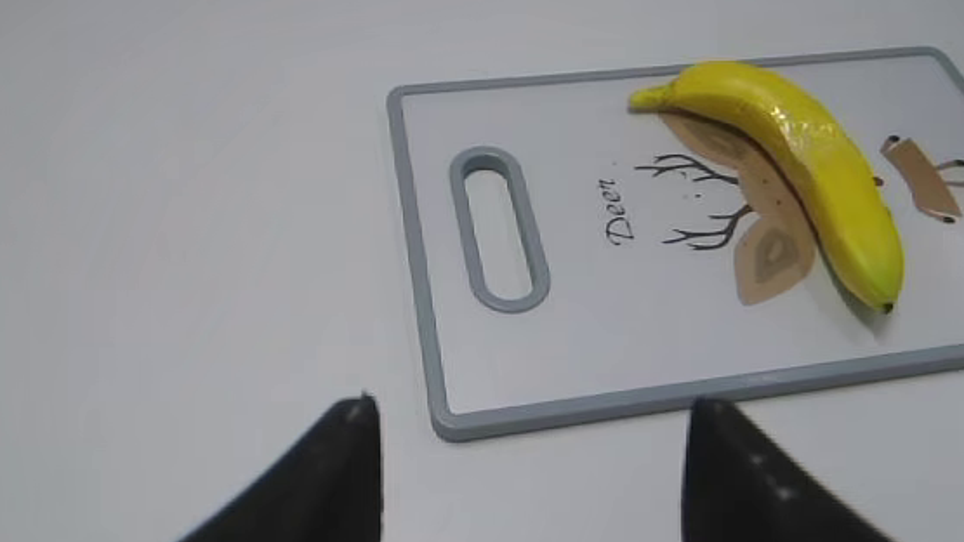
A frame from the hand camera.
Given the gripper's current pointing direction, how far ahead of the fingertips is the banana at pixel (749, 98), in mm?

377 millimeters

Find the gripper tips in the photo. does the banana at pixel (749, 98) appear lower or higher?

Higher

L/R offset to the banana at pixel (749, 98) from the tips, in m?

Right: 0.126 meters

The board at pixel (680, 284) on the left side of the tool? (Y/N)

N

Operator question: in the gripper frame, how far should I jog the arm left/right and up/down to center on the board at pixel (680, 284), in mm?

Right: 79 millimeters, down: 101 millimeters

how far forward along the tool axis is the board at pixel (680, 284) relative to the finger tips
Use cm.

29.5 centimeters

